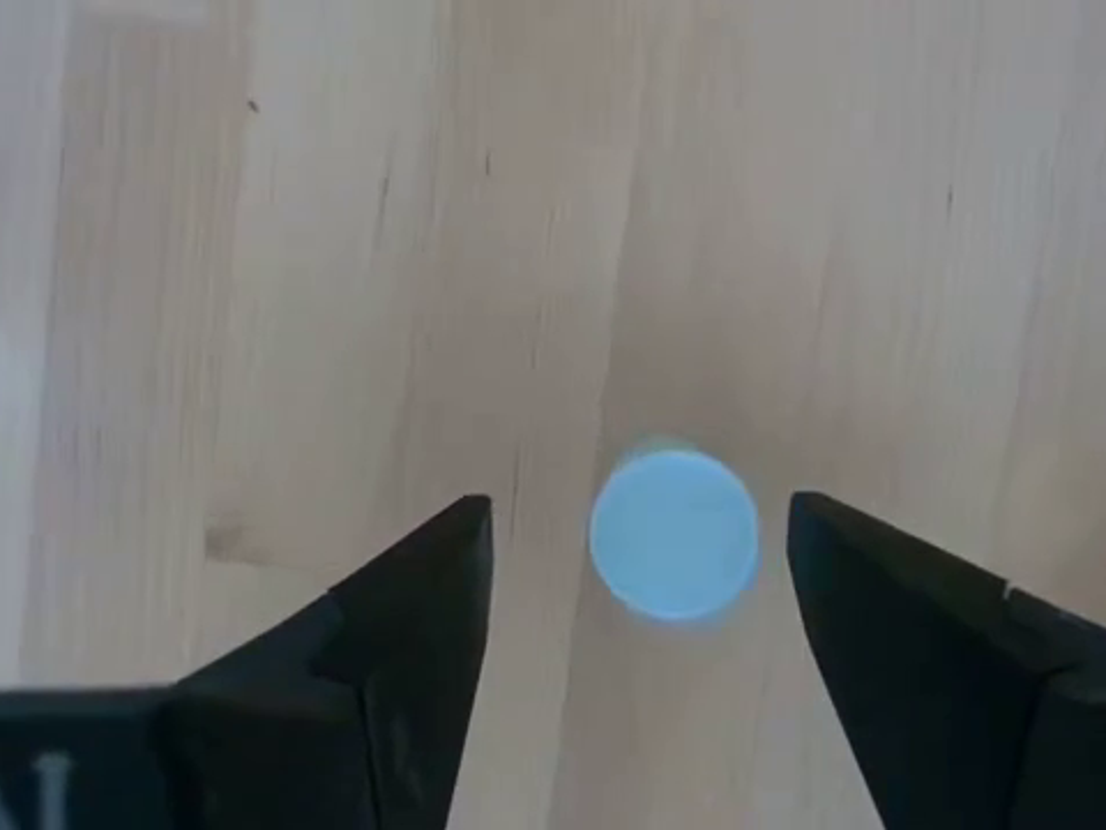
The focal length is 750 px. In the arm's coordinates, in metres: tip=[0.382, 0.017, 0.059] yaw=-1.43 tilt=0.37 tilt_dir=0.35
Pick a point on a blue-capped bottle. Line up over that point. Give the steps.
Blue-capped bottle: pixel (676, 536)
Where the gripper would land: (642, 534)
Error right in the picture ≈ 0.005 m
Error up in the picture ≈ -0.001 m
Picture right, in the arm's axes = (cos(yaw), sin(yaw)) = (cos(-1.43), sin(-1.43)) = (0.140, -0.990)
Picture up, in the arm's axes = (-sin(yaw), cos(yaw)) = (0.990, 0.140)
Move = error right * picture right + error up * picture up = 0.005 * (0.140, -0.990) + (-0.001) * (0.990, 0.140) = (0.000, -0.005) m
New position = tip + move = (0.382, 0.017) + (0.000, -0.005) = (0.382, 0.012) m
Distance to move = sqrt(0.000^2 + (-0.005)^2) = 0.005 m
Lined up before the move (within 0.02 m)? 0.005 < 0.02, so yes
